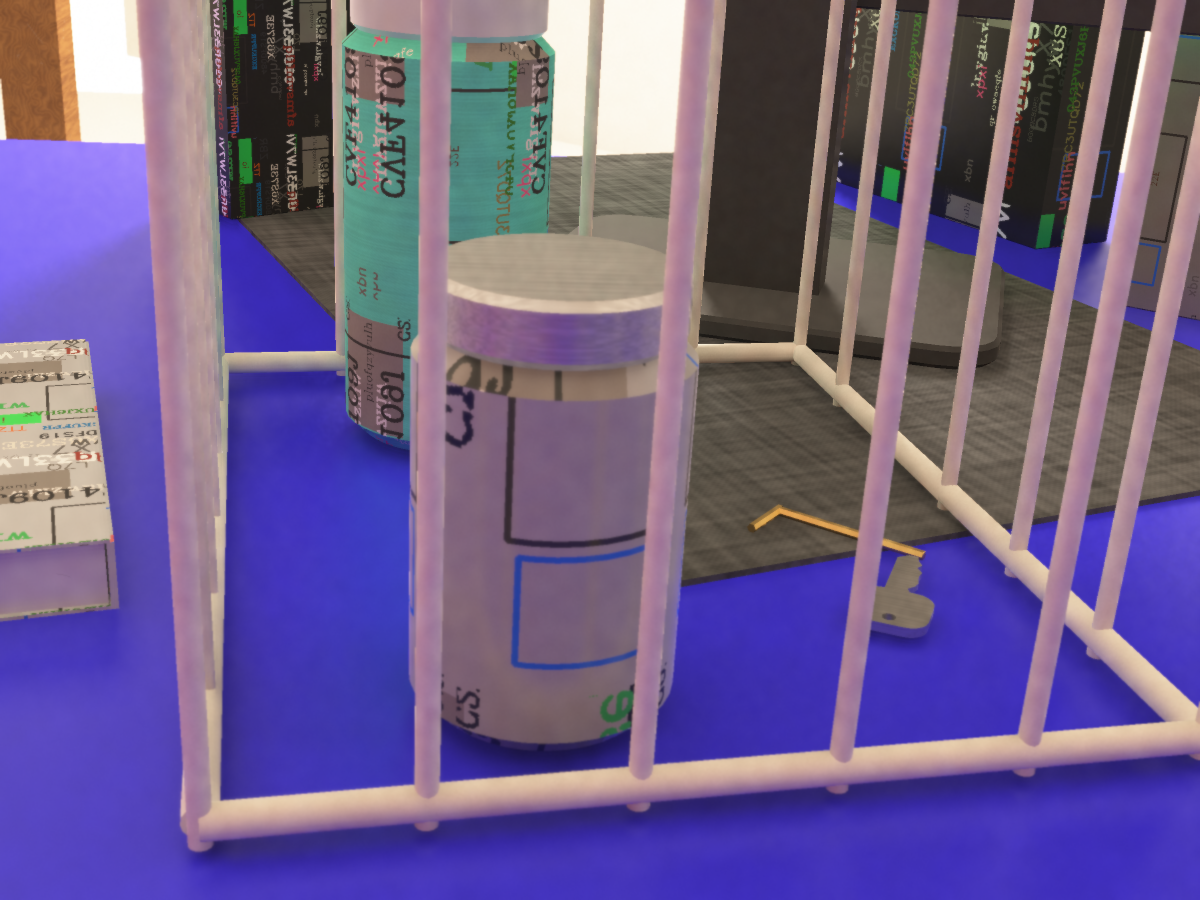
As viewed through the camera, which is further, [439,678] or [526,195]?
[526,195]

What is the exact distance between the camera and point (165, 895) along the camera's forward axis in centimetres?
29.5

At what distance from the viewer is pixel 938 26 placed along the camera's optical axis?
27.2 cm

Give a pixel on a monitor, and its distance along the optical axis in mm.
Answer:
(779, 184), 665 mm

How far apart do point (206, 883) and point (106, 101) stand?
495.4cm

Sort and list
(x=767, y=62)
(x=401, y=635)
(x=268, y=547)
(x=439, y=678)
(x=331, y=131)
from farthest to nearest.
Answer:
(x=331, y=131) → (x=767, y=62) → (x=268, y=547) → (x=401, y=635) → (x=439, y=678)

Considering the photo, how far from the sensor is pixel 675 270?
27.9 centimetres

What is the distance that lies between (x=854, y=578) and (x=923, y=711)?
0.243 ft

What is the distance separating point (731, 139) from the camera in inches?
26.12

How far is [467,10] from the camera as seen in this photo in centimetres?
45.0

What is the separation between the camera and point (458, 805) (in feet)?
1.027

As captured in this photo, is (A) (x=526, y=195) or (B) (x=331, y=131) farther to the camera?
(B) (x=331, y=131)

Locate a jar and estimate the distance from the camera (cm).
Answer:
(549, 486), 31.3 cm

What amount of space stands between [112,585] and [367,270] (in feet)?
0.462

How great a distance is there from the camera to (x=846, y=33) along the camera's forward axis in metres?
0.635

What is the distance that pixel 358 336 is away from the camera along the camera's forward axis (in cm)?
49.9

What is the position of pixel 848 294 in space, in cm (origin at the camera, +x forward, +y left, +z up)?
(55.6, -9.3, 5.8)

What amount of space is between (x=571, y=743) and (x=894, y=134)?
0.666 meters

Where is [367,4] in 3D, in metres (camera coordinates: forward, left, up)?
(0.458, 0.072, 0.137)
